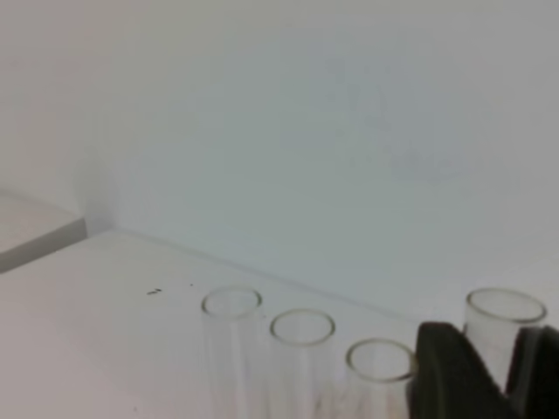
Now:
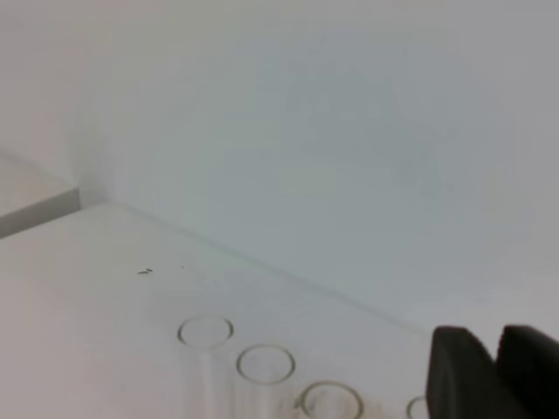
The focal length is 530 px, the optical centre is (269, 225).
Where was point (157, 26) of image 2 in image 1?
[151, 44]
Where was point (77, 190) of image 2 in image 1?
[83, 220]
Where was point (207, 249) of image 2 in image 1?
[216, 265]
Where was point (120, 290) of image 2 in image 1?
[129, 311]
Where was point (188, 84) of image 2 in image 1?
[185, 98]
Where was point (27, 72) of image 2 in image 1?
[26, 105]
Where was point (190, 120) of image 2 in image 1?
[190, 134]
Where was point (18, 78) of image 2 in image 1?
[18, 113]
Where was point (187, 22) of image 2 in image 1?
[180, 36]
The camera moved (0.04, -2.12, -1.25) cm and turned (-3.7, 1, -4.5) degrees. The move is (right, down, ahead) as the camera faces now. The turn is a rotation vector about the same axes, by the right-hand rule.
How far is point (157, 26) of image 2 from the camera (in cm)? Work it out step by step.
In image 1: (151, 44)
Lens distortion: small
Corrected for the turn = (151, 44) rotated by (3.7, -1, 4.5) degrees = (155, -5)
Disparity in y = -5 - 26 = -31 px
Pixels from centre = -5 - 225 = -230 px
Depth = (focal length * move down - pixels from centre * move ahead) / disparity = (530 * (-2.12) - (-230) * (-1.25)) / (-31) = (-1123.6 - 287.5) / (-31) = -1411.1 / (-31) = 45.5 cm
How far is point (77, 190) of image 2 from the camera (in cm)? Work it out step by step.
In image 1: (83, 220)
Lens distortion: small
Corrected for the turn = (83, 220) rotated by (3.7, -1, 4.5) degrees = (74, 170)
Disparity in y = 170 - 190 = -20 px
Pixels from centre = 170 - 225 = -55 px
Depth = (focal length * move down - pixels from centre * move ahead) / disparity = (530 * (-2.12) - (-55) * (-1.25)) / (-20) = (-1123.6 - 68.75) / (-20) = -1192.35 / (-20) = 59.6 cm
